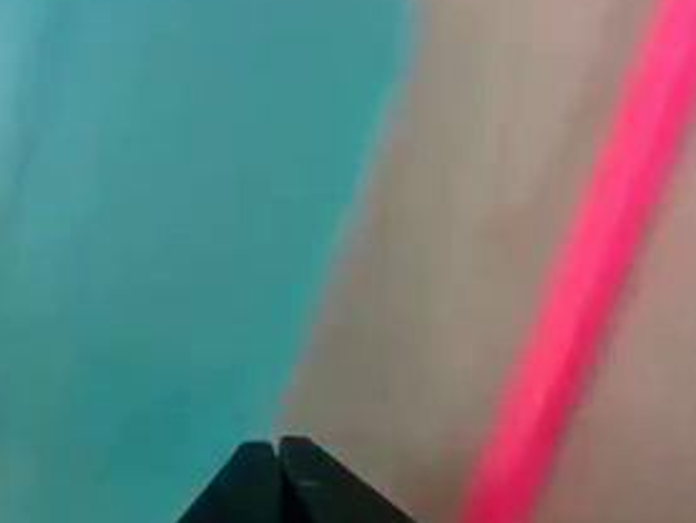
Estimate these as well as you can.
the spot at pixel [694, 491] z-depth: 96 millimetres
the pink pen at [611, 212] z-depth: 105 millimetres
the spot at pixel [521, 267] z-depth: 108 millimetres
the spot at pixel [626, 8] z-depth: 109 millimetres
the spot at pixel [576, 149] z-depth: 108 millimetres
